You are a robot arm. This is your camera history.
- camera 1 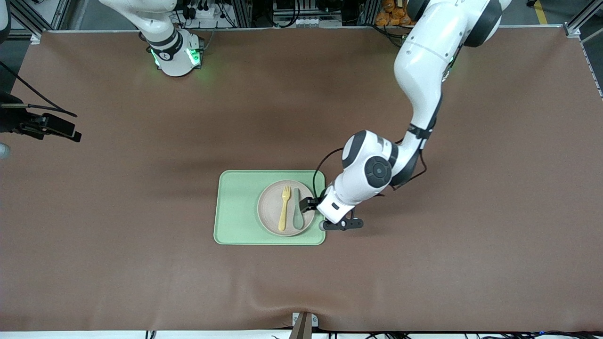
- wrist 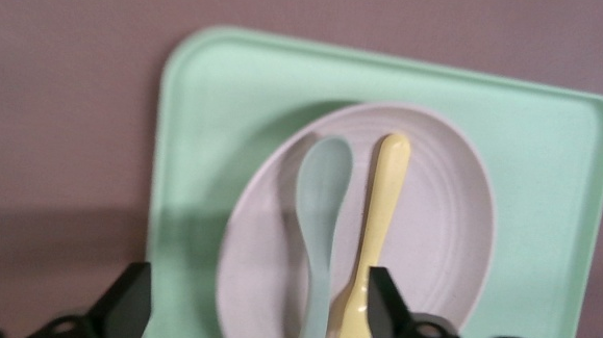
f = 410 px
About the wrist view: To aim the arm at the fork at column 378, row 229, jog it 7 centimetres right and 0 centimetres up.
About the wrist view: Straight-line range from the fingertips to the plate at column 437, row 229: 16 centimetres.
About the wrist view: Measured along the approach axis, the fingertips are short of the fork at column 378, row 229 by 8 centimetres.
